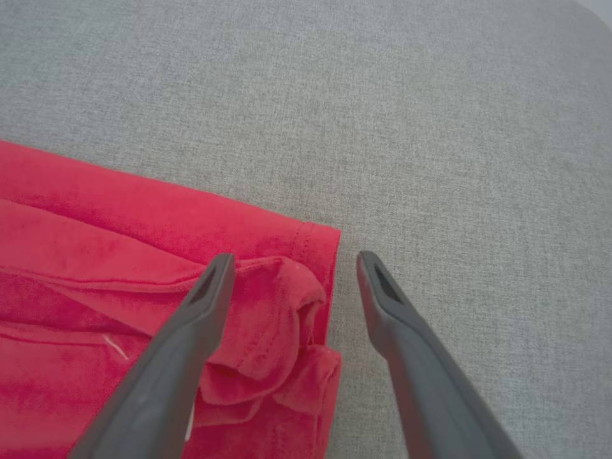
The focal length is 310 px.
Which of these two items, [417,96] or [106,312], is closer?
[106,312]

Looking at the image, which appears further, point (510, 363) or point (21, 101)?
point (21, 101)

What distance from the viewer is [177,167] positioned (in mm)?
161

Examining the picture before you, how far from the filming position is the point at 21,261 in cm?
12.8

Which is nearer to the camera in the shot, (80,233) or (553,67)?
(80,233)

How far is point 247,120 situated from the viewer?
0.177m

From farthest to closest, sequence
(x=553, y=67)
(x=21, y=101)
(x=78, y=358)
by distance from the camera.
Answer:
1. (x=553, y=67)
2. (x=21, y=101)
3. (x=78, y=358)

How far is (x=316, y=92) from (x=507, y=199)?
124 mm

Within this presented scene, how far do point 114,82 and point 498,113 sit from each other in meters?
0.231

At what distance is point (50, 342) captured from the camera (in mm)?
124

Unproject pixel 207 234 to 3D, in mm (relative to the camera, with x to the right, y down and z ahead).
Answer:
(-45, 2, 143)

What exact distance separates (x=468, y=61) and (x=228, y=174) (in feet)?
0.605

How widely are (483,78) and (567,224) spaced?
0.110 meters

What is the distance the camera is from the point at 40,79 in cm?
17.7

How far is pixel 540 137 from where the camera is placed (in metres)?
0.199

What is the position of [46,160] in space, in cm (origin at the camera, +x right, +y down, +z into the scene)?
(-12.6, -3.3, 15.2)

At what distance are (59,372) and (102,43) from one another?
186 mm

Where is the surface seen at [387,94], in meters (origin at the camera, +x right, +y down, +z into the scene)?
(0.050, -0.082, 0.197)

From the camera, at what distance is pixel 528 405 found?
13.4cm

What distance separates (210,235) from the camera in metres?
0.143

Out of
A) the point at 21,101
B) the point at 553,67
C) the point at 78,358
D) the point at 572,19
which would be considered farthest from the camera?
the point at 572,19

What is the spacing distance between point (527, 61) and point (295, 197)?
210mm

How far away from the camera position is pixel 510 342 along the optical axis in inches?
5.65
